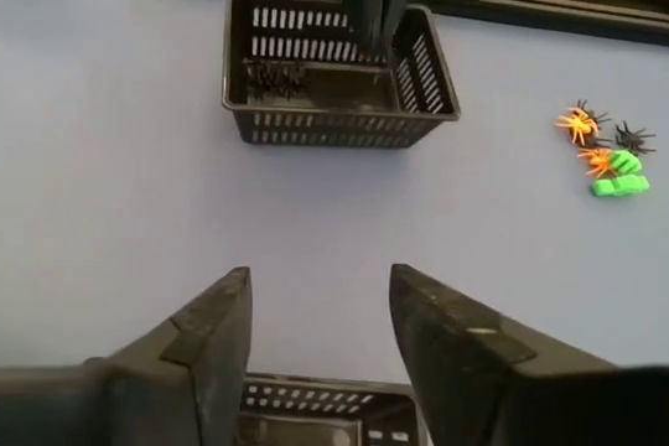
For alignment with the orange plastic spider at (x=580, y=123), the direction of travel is right.
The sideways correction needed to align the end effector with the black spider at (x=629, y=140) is 28 cm right.
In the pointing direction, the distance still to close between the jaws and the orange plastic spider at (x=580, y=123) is 25 cm.
